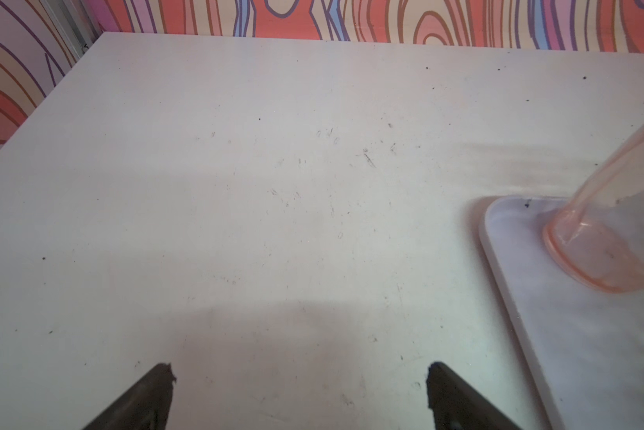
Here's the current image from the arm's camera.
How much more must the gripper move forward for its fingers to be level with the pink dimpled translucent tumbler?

~10.1 centimetres

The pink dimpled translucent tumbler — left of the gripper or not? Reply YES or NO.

NO

